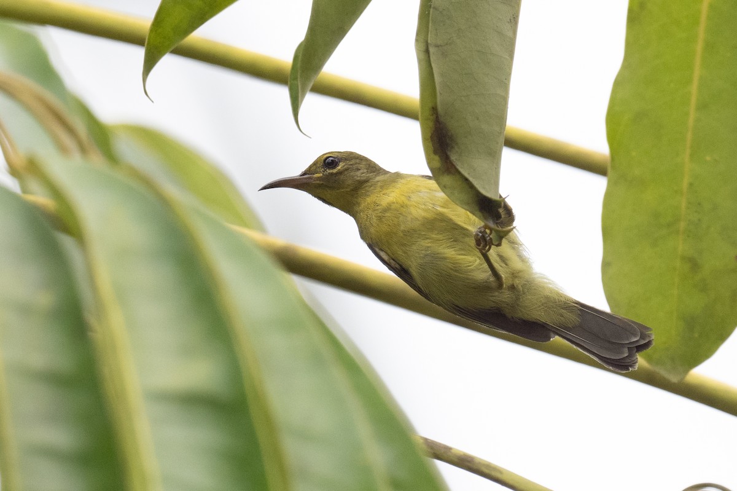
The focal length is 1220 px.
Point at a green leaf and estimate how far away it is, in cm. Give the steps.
Pixel: (183, 172)
Endpoints: (110, 126), (262, 226)
Span in pixels = √((262 - 110)² + (226 - 126)²) = 182 px
True span ≈ 5.4 cm
Depth = focal length × true span / span in pixels = 1220 × 5.4 / 182 = 36.2 cm
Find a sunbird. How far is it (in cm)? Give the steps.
Pixel: (460, 264)
Endpoints: (309, 166), (637, 364)
Span in pixels = √((637 - 309)² + (364 - 166)²) = 383 px
True span ≈ 11.7 cm
Depth = focal length × true span / span in pixels = 1220 × 11.7 / 383 = 37.3 cm
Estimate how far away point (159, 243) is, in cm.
25.5
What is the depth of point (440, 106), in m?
0.23
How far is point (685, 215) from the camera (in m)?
0.30
